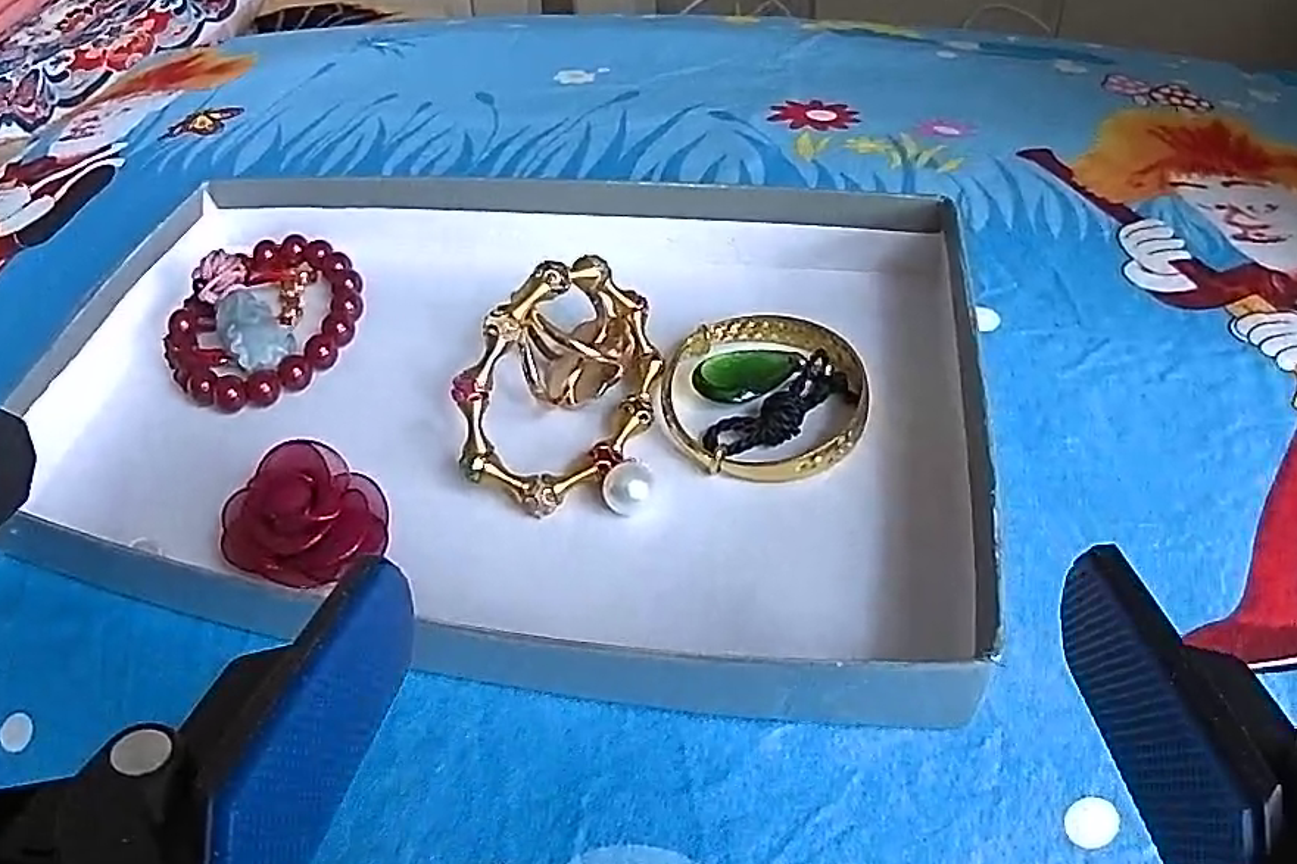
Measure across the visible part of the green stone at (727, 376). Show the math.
True size ≈ 2.7 cm
Edges: (694, 376), (788, 376)
Size in the image = 788 - 694 = 94 px
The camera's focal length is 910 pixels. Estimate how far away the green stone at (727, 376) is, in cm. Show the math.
Depth = focal length * true size / size in the image = 910 * 2.7 / 94 = 26.1 cm
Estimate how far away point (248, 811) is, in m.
0.065
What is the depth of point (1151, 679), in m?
0.083
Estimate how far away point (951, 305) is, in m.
0.270
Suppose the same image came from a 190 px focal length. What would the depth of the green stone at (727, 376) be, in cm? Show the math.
Depth = focal length * true size / size in the image = 190 * 2.7 / 94 = 5.5 cm
